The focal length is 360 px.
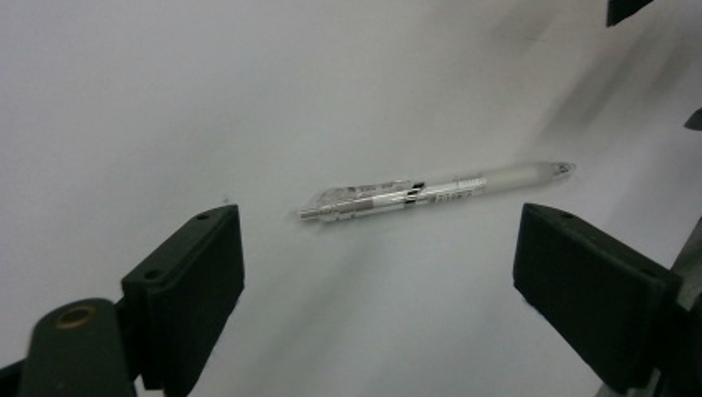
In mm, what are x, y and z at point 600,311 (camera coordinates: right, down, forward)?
(51, 23, 72)

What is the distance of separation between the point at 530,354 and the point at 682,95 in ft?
0.619

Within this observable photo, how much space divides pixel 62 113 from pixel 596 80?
30.7 cm

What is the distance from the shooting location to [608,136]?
0.677 ft

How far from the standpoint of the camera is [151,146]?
187 millimetres

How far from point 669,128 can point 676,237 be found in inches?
2.66

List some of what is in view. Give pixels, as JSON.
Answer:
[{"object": "clear pen", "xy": [434, 191]}]

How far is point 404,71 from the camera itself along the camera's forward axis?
212 mm

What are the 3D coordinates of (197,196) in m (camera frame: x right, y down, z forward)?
(-0.077, -0.001, 0.181)

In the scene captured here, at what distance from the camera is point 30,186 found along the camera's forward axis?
0.177 m

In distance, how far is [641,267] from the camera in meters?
0.066

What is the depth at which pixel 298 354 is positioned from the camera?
0.160m

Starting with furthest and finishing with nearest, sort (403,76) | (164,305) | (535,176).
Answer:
(403,76) → (535,176) → (164,305)

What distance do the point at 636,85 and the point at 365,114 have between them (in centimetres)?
17.0

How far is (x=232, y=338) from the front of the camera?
161 millimetres

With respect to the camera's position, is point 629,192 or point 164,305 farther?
point 629,192

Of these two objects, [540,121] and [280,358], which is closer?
[280,358]

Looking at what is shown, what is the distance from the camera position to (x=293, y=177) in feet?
0.613
